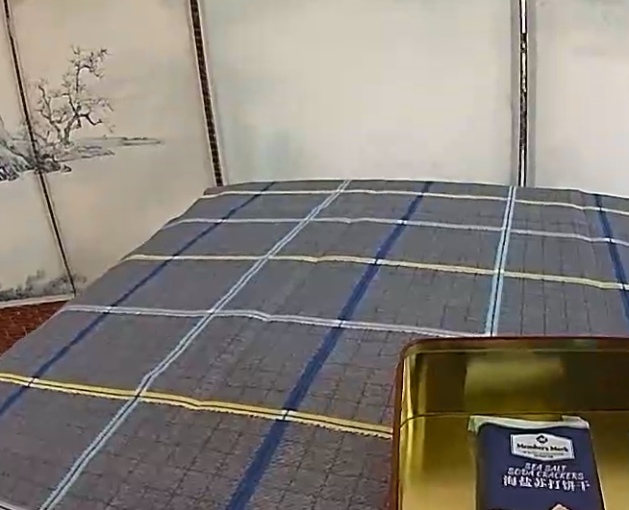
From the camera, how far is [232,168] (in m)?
1.002

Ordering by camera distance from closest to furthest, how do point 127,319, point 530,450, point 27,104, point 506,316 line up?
point 530,450 < point 506,316 < point 127,319 < point 27,104

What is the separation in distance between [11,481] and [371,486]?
0.673 ft

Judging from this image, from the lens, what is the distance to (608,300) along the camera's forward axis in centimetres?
41.3

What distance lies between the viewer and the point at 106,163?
1.123m

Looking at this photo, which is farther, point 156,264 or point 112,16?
point 112,16

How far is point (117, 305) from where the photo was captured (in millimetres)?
490

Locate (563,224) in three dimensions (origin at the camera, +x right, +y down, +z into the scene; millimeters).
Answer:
(251, -42, 574)

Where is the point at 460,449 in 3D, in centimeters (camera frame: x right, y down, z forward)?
(7.1, 9.3, 27.1)

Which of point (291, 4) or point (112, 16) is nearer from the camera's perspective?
point (291, 4)

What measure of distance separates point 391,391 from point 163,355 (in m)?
0.166

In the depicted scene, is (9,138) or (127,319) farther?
(9,138)

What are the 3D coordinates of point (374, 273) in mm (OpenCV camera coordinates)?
(49, 15, 487)

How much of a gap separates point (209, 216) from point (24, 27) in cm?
76.2

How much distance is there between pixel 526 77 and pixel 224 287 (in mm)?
556

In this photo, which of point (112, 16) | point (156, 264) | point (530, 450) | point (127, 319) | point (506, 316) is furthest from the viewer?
point (112, 16)

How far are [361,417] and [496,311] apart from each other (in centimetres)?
15.1

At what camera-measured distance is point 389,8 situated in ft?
2.681

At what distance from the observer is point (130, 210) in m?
1.144

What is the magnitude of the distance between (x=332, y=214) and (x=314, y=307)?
229 mm

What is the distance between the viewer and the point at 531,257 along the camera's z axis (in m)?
0.493

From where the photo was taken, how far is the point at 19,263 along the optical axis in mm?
1331

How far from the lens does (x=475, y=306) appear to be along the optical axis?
1.363 ft
